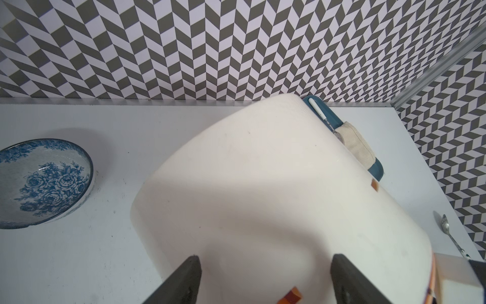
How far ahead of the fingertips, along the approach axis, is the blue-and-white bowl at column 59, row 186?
I'd say 16.2 cm.
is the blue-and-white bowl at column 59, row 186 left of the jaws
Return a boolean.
true
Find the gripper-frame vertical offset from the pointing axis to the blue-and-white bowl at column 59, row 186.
The gripper should go 6.5 cm down.
